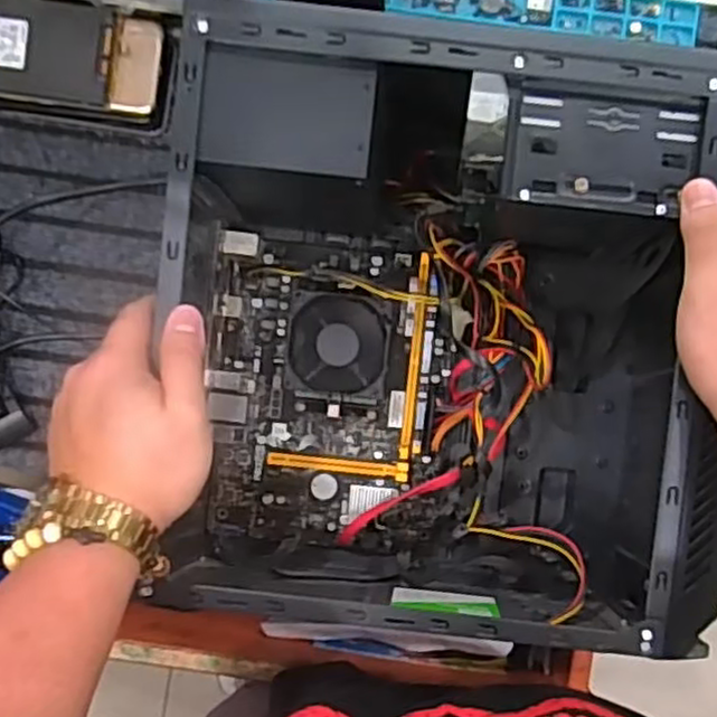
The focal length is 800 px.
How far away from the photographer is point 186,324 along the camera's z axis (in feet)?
1.526

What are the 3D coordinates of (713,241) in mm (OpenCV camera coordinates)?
(192, -60, 426)

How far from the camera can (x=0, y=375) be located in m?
0.639

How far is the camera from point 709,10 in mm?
635

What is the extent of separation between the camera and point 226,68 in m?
0.487

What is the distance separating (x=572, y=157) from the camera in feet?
1.545

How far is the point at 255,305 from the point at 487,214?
185 millimetres

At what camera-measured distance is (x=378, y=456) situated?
59.8 cm

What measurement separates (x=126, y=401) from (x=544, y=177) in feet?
0.868

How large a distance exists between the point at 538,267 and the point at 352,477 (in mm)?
214

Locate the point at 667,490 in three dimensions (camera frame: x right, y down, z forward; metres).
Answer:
(0.180, 0.079, 0.443)

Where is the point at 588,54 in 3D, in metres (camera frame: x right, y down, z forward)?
(0.132, -0.166, 0.464)

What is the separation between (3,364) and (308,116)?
32.4cm

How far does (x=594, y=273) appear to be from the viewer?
23.31 inches

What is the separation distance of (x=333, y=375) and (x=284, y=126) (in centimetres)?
17.6

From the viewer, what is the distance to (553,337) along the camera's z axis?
2.015 ft

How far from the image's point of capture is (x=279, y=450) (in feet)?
1.993

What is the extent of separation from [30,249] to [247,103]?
26.5 centimetres
